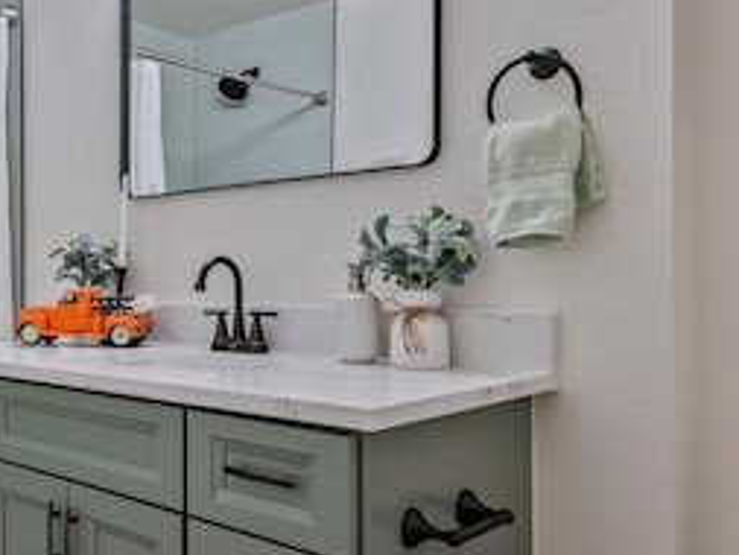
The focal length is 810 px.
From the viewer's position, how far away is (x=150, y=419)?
4.18ft

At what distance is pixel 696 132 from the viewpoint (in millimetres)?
1492

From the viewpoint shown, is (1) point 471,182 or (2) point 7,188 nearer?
(1) point 471,182

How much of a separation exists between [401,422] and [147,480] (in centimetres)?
46

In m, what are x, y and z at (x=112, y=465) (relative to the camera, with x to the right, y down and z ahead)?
(-0.44, 0.33, 1.32)

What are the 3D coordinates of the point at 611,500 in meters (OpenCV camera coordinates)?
(0.37, 0.36, 1.45)

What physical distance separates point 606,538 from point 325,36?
3.60 feet

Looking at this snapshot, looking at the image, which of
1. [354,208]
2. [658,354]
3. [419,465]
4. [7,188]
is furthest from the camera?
[7,188]

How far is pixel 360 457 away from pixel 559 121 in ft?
2.22

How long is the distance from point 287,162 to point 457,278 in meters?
0.51

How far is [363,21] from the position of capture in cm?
172

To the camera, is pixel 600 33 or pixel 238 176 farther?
pixel 238 176

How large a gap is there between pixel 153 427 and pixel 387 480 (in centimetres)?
40

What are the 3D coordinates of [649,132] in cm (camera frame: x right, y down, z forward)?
(41, -23, 144)

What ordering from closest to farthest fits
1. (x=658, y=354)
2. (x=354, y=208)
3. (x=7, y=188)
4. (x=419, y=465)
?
1. (x=419, y=465)
2. (x=658, y=354)
3. (x=354, y=208)
4. (x=7, y=188)

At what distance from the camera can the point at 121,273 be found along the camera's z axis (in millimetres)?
2050

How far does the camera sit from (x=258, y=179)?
6.08 ft

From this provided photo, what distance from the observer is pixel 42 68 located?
7.61ft

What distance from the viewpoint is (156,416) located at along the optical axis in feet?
4.15

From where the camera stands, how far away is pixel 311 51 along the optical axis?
1.79 m

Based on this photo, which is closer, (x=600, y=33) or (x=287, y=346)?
(x=600, y=33)

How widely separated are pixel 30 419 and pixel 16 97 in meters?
1.35

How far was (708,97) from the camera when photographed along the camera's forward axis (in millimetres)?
1492
